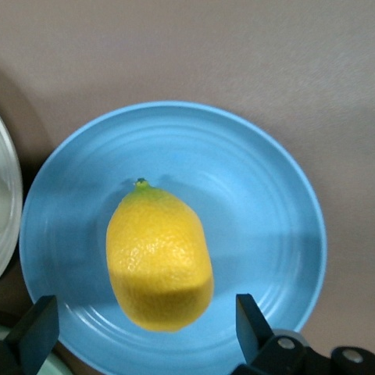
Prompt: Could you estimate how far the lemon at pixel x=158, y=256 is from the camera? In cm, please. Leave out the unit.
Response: 15.2

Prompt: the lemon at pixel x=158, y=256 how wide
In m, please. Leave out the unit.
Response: 0.055

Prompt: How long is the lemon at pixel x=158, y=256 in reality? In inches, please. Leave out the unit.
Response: 3.5

